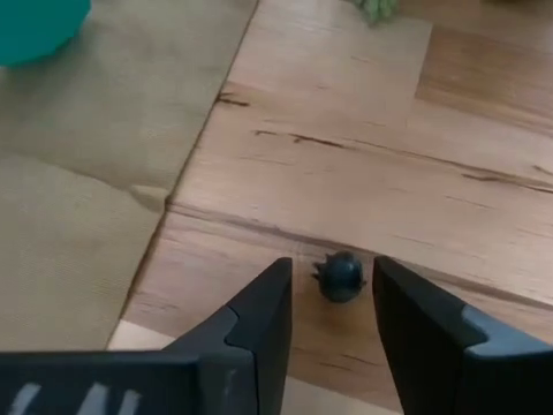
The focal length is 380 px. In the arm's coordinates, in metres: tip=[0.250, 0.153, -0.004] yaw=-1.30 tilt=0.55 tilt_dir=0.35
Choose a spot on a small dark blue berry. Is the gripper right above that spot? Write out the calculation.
Small dark blue berry: at (339, 276)
Where the gripper would land: (337, 272)
Gap right in the picture ≈ 0.000 m
Gap up in the picture ≈ -0.001 m
Picture right, in the arm's axes = (cos(yaw), sin(yaw)) = (cos(-1.30), sin(-1.30)) = (0.267, -0.964)
Picture up, in the arm's axes = (-sin(yaw), cos(yaw)) = (0.964, 0.267)
Move = gap right · picture right + gap up · picture up = 0.000 · (0.267, -0.964) + (-0.001) · (0.964, 0.267) = (-0.001, 0.000) m
New position = tip + move = (0.250, 0.153) + (-0.001, 0.000) = (0.249, 0.153) m
Length of the move = √((-0.001)² + 0.000²) = 0.001 m
Lined up (within 0.02 m)? 0.001 < 0.02, so yes
